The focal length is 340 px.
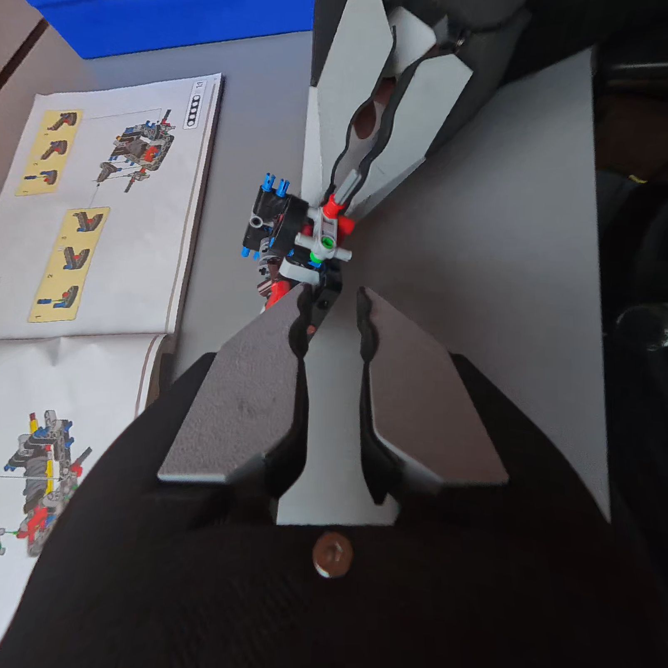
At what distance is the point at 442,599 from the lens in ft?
0.15

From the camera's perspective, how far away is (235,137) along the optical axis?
28.3 cm

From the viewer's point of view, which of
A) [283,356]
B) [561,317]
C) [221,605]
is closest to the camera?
[221,605]

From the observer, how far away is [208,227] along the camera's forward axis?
0.842 feet

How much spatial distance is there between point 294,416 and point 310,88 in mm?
147

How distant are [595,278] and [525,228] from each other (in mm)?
51

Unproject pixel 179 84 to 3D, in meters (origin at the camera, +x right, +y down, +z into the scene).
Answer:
(-0.147, -0.238, 0.308)

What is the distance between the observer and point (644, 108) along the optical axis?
975mm

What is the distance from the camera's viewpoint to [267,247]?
157 mm

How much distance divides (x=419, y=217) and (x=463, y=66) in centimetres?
9.2

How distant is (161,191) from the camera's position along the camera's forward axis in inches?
10.54

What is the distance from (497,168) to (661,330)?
0.468 ft

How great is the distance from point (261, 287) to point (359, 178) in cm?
6.7

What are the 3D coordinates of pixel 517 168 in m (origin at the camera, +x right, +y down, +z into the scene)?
(0.130, -0.118, 0.231)

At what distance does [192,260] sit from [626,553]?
375 mm

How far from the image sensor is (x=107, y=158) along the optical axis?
0.957 ft

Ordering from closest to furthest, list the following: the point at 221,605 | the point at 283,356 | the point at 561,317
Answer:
the point at 221,605, the point at 283,356, the point at 561,317

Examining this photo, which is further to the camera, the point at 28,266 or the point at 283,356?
the point at 28,266

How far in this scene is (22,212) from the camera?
0.932ft

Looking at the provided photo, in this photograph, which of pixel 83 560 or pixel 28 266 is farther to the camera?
pixel 28 266

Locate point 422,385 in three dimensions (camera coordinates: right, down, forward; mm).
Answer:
(22, 12, 85)

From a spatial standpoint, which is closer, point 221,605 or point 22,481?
point 221,605

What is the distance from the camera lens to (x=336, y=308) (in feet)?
0.72
